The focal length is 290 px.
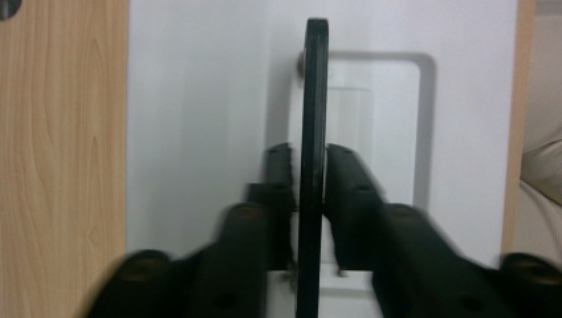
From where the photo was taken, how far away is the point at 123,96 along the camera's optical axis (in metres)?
0.29

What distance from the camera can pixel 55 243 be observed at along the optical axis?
11.96 inches

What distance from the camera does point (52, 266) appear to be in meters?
0.31

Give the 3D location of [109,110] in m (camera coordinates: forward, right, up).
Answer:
(0.292, -0.174, 0.049)

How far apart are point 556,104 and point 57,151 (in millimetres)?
519

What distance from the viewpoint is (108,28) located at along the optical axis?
0.29 meters

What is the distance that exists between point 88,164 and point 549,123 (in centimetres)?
48.4

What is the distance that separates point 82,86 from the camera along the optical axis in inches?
11.57

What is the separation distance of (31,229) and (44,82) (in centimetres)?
15.8

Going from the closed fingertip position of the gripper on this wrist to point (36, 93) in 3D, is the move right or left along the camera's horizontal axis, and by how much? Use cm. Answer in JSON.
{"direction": "left", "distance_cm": 26.7}

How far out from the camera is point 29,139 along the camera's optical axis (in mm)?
302

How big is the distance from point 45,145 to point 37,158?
0.056ft

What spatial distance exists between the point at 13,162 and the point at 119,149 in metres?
0.12

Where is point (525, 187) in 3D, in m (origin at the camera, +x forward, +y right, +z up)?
(0.324, 0.280, -0.033)

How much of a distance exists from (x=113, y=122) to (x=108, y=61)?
6.2cm

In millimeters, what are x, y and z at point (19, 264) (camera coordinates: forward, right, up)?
(310, -283, -115)

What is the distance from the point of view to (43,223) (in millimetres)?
304

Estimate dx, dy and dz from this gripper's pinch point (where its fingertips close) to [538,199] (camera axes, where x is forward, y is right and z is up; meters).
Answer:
(0.201, 0.275, -0.038)

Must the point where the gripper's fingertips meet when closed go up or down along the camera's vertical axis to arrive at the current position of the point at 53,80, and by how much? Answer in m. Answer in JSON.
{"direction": "up", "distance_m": 0.089}

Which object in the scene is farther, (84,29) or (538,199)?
(538,199)

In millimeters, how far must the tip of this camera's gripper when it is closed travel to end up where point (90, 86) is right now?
285

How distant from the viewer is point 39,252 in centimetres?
30.6

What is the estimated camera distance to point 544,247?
300 millimetres
